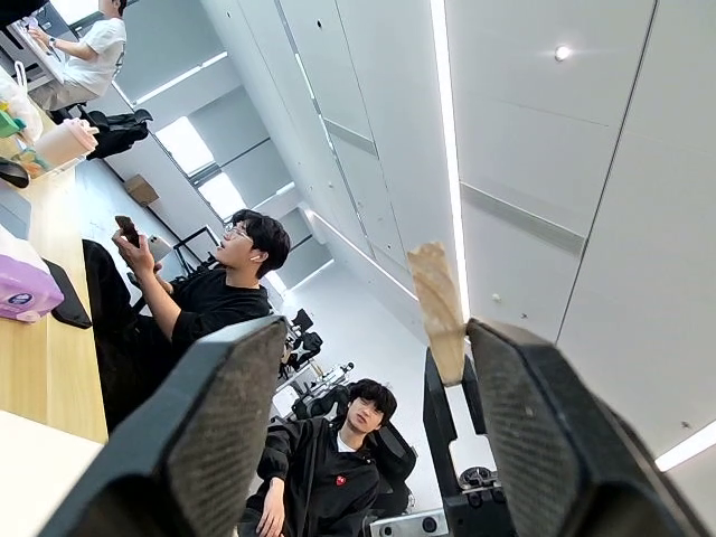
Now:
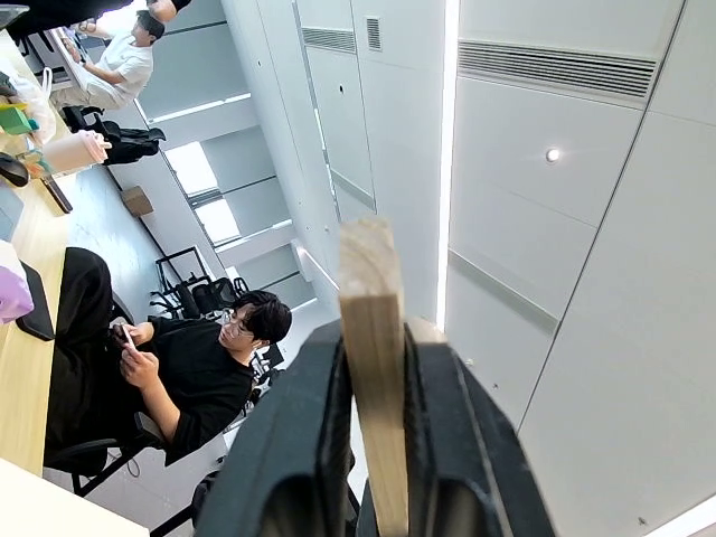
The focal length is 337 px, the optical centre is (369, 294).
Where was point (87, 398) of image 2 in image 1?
[138, 378]
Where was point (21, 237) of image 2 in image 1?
[37, 236]
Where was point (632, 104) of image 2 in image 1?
out of view
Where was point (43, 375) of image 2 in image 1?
[89, 359]
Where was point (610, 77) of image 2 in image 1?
out of view
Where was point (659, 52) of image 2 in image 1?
out of view
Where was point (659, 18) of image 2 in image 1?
out of view
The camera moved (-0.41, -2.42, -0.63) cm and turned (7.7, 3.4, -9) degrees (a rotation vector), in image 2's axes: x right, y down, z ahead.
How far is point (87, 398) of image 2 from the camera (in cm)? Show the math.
Same point in image 1: (138, 378)
Lens distortion: small
With the camera's turn undone = (138, 378) rotated by (-7.7, -3.4, 9) degrees = (83, 390)
Parallax in y = 390 - 398 = -8 px, too small to triangulate
Depth by eye ~ 90.4 cm
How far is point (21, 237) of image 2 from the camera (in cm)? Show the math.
Same point in image 1: (37, 236)
Lens distortion: small
With the camera's turn undone = (37, 236) rotated by (-7.7, -3.4, 9) degrees = (15, 225)
Parallax in y = 225 - 237 = -12 px
Pixels from centre = 225 - 294 = -69 px
Depth = (focal length * move down - pixels from centre * move ahead) / parallax = (337 * (-2.42) - (-69) * (-0.63)) / (-12) = (-815.54 - 43.47) / (-12) = -859.01 / (-12) = 71.6 cm
